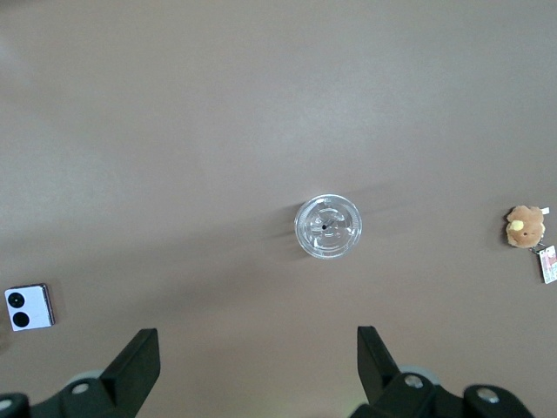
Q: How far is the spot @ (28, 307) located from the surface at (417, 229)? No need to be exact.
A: 76 cm
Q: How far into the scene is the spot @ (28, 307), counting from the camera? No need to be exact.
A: 65 cm
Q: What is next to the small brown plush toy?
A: A small printed tag is next to the small brown plush toy.
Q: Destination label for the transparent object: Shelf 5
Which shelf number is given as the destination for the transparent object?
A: The transparent object should go to shelf 5.
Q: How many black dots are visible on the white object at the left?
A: There are two black dots visible on the white object.
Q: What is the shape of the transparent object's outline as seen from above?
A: Round
